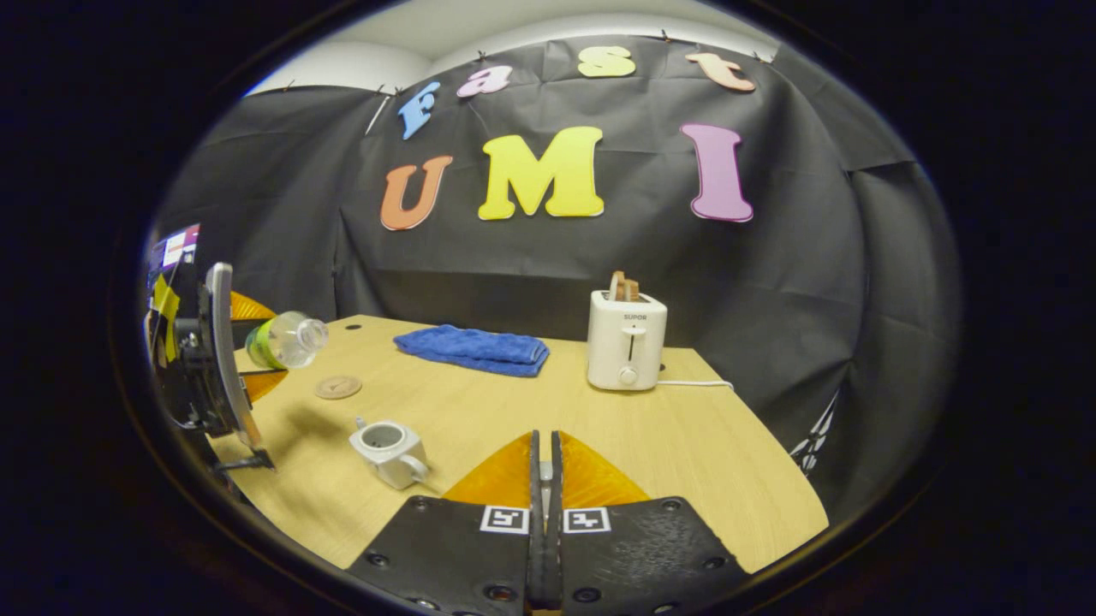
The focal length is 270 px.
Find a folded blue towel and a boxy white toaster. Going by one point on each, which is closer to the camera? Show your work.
Folded blue towel: pixel (471, 350), depth: about 54.9 cm
Boxy white toaster: pixel (624, 342), depth: about 40.8 cm
Depths: 40.8 < 54.9
Answer: boxy white toaster
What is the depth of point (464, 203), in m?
0.704
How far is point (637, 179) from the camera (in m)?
0.537
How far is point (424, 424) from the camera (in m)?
0.304
